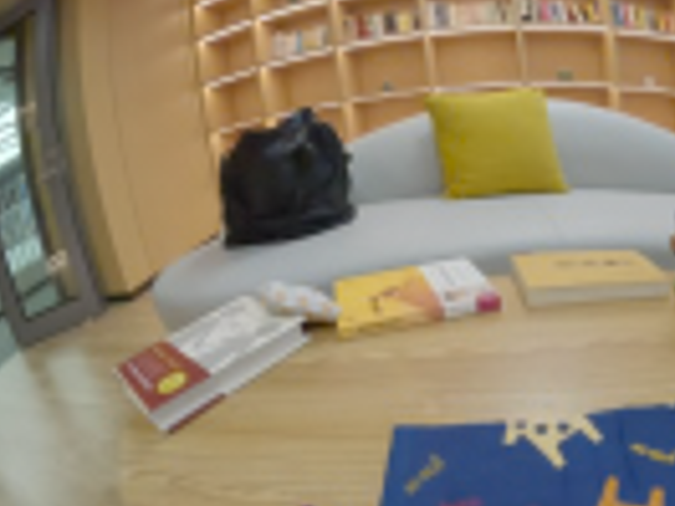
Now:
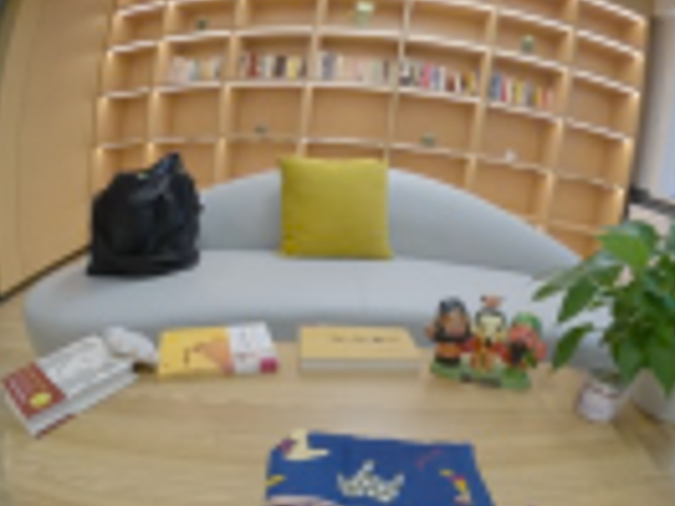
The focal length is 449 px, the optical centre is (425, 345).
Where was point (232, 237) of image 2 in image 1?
[388, 188]
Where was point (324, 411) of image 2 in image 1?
[578, 352]
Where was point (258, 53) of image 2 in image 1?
[363, 14]
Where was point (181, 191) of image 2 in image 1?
[323, 141]
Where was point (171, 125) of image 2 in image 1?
[289, 98]
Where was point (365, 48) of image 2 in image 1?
out of view
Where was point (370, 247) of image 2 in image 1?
[544, 181]
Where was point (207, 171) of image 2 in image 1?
[338, 138]
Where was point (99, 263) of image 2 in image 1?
[239, 231]
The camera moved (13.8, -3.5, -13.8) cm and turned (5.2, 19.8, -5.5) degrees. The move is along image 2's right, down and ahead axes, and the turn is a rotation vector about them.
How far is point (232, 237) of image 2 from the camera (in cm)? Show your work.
Same point in image 1: (388, 188)
Lens distortion: too large to triangulate
Depth by eye: about 150.2 cm
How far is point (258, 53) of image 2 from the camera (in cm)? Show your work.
Same point in image 1: (363, 14)
Lens distortion: too large to triangulate
Depth by eye: about 240.1 cm
